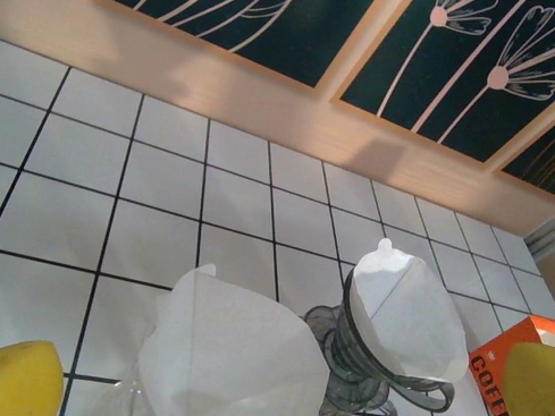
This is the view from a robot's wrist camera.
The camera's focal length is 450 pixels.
[INFO] range to point (53,240): 0.432 metres.
[INFO] range to point (20,59): 0.555 metres.
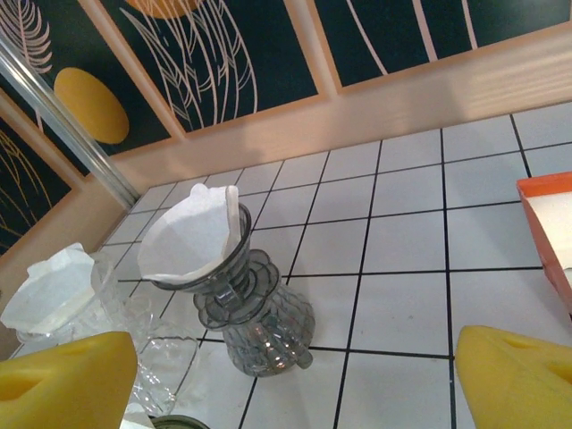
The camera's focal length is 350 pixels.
[INFO] range to point (441,393): 0.306 metres.
[INFO] range to point (315,174): 0.639 metres.
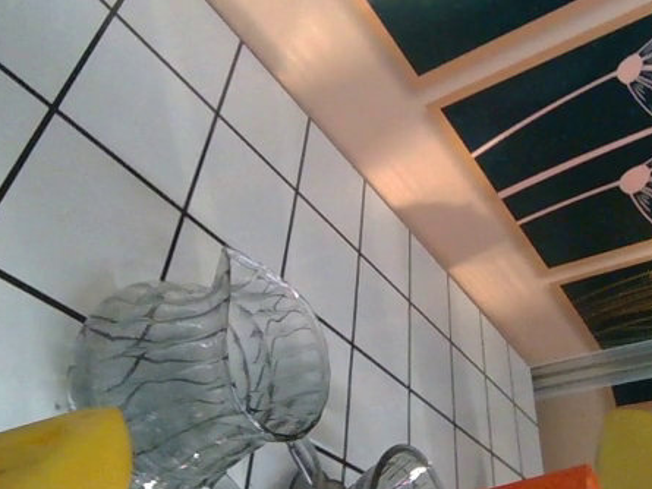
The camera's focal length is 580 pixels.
[INFO] range to point (578,371): 0.914 metres.
[INFO] range to point (501,233): 0.687 metres.
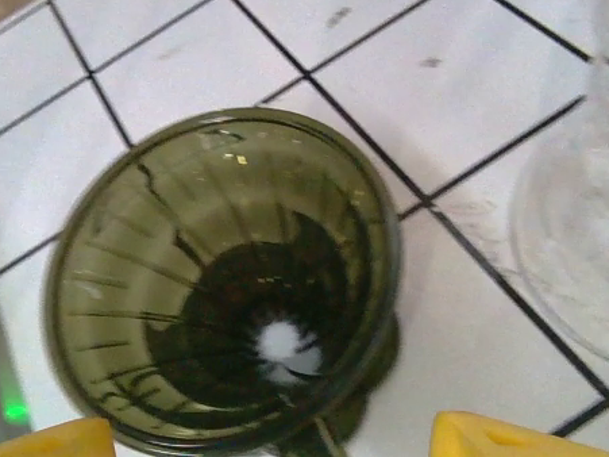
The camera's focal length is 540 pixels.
[INFO] range to point (313,361): 0.202 metres.
[INFO] range to point (585,123): 0.240 metres.
